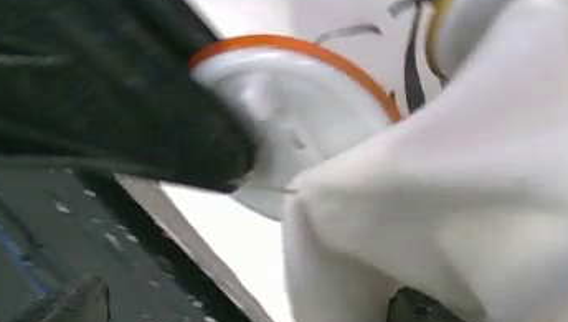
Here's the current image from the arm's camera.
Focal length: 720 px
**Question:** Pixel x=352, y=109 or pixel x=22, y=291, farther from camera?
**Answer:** pixel x=22, y=291

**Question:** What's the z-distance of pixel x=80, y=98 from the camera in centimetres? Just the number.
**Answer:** 12.2

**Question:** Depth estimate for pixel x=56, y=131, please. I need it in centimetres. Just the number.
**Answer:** 13.0

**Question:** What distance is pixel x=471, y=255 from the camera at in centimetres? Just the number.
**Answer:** 12.5

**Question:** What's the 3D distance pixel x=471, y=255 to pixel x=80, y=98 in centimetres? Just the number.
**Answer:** 7.3

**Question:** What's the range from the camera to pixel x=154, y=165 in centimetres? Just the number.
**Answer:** 13.0

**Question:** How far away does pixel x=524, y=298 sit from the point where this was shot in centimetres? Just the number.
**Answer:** 12.4

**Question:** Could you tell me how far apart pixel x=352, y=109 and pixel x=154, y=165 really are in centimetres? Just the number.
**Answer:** 3.9

